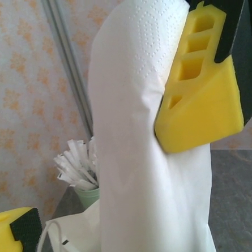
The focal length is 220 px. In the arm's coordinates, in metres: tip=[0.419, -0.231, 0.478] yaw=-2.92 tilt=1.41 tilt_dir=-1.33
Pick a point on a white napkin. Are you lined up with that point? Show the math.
White napkin: pixel (147, 170)
Where the gripper would land if lowered vertically: (147, 218)
Error right in the picture ≈ 0.003 m
Error up in the picture ≈ 0.007 m
Picture right, in the arm's axes = (cos(yaw), sin(yaw)) = (cos(-2.92), sin(-2.92)) = (-0.976, -0.220)
Picture up, in the arm's axes = (-sin(yaw), cos(yaw)) = (0.220, -0.976)
Move = error right × picture right + error up × picture up = 0.003 × (-0.976, -0.220) + 0.007 × (0.220, -0.976) = (-0.001, -0.007) m
Target = tip + move = (0.419, -0.231) + (-0.001, -0.007) = (0.418, -0.238) m
Length of the move = √((-0.001)² + (-0.007)²) = 0.007 m
Lined up (within 0.02 m)? 0.007 < 0.02, so yes
